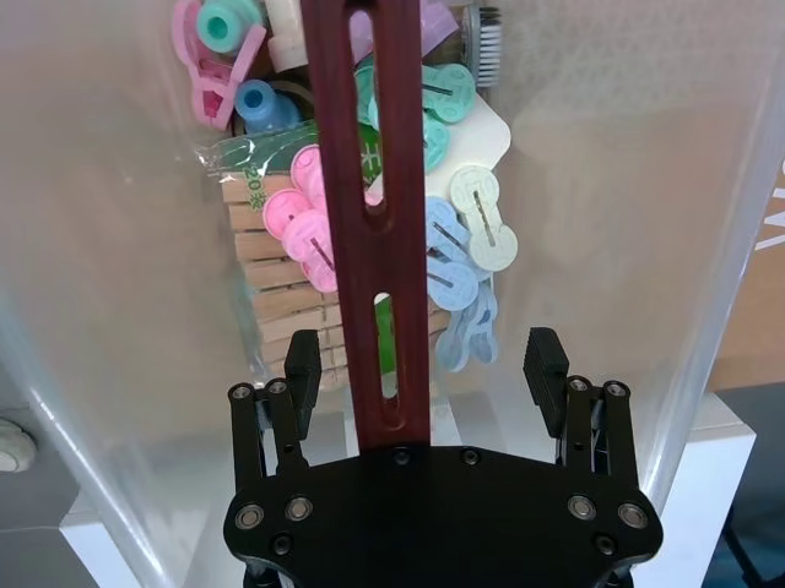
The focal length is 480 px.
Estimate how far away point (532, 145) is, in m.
0.26
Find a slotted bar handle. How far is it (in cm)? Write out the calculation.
Position in the image: (377, 241)
Edges: (330, 225), (423, 221)
Size in pixels = √((423 - 330)² + (225 - 221)²) = 93 px
True size ≈ 2.0 cm
Depth = focal length × true size / size in pixels = 480 × 2.0 / 93 = 10.3 cm
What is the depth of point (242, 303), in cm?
29.5
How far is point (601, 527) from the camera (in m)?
0.10
